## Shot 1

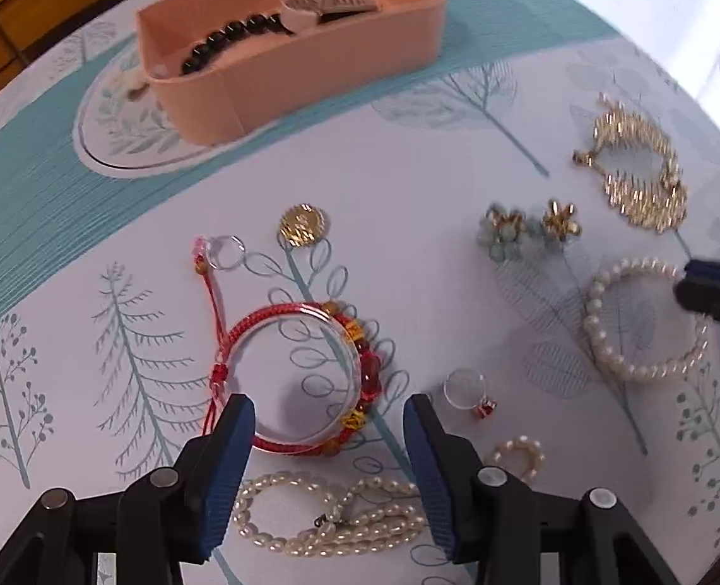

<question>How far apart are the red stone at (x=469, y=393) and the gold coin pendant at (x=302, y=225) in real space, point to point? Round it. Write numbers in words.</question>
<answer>Ten centimetres</answer>
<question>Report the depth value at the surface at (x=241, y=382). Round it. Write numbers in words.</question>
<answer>Fifteen centimetres</answer>
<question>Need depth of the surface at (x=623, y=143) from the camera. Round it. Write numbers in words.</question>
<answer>Seventeen centimetres</answer>
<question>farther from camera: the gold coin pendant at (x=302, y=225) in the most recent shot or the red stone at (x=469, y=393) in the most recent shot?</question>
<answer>The gold coin pendant</answer>
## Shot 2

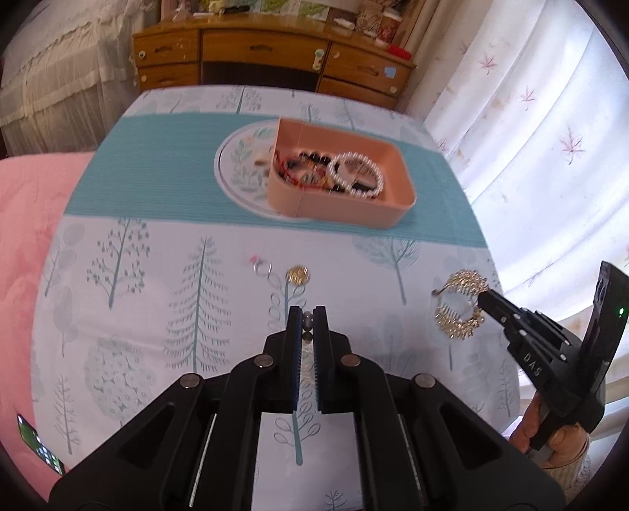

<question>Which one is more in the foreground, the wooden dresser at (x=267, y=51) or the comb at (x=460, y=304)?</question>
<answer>The comb</answer>
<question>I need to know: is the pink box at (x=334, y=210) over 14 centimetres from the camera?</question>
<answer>Yep</answer>
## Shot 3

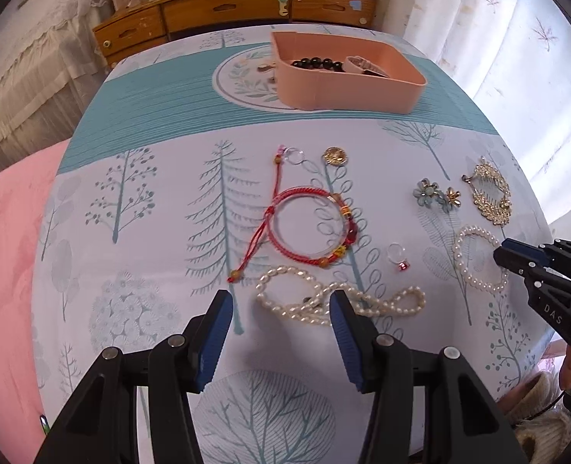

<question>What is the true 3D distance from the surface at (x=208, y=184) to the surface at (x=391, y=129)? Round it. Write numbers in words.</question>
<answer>Nineteen centimetres</answer>
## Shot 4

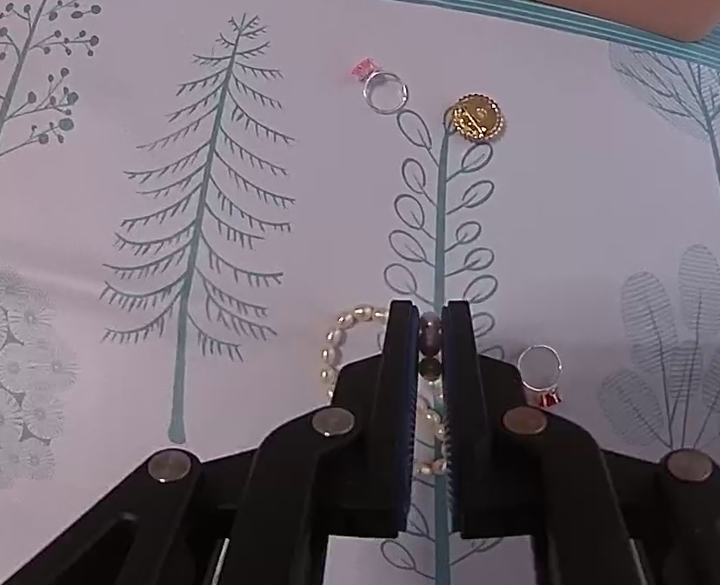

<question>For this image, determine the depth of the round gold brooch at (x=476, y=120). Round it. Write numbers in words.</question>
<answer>Nineteen centimetres</answer>
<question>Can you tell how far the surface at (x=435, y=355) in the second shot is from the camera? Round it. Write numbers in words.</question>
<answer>Twenty-three centimetres</answer>
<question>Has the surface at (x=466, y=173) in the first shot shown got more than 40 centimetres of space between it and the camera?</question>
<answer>Nope</answer>
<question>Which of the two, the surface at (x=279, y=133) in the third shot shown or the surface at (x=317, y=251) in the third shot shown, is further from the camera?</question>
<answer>The surface at (x=279, y=133) in the third shot shown</answer>
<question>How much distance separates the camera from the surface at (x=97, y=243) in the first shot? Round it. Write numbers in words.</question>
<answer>Seventeen centimetres</answer>
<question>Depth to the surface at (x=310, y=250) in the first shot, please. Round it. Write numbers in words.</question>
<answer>Seventeen centimetres</answer>
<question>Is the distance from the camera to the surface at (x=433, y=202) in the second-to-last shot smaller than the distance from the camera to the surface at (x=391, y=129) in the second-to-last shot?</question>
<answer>Yep</answer>
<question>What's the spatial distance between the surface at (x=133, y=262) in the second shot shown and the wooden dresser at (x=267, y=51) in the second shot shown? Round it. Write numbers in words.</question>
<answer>Ninety centimetres</answer>
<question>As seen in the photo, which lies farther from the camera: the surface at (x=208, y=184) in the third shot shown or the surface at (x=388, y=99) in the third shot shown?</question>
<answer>The surface at (x=388, y=99) in the third shot shown</answer>
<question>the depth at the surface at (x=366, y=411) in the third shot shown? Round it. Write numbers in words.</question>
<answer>Twelve centimetres</answer>
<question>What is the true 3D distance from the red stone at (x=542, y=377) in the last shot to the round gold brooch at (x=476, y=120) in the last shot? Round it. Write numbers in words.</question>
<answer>Ten centimetres</answer>
